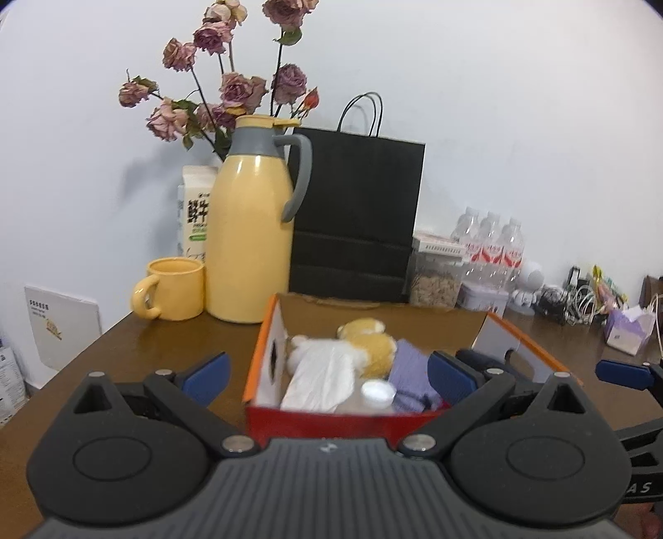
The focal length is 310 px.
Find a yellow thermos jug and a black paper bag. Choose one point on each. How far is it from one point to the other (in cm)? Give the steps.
Yellow thermos jug: pixel (254, 205), depth ≈ 41.4 cm
Black paper bag: pixel (355, 216), depth ≈ 56.8 cm
Offset across the image ≈ 15.4 cm
Depth offset = 56.8 - 41.4 = 15.4 cm
Straight-line distance = √(offset across the image² + depth offset²) = √(15.4² + 15.4²) = 21.8 cm
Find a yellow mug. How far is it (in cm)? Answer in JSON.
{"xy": [173, 285], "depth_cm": 41.2}
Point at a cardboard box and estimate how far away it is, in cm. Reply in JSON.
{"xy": [431, 328], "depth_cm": 43.3}
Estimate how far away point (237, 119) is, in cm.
41.1
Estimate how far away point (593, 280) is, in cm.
68.0
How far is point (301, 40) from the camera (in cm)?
55.6
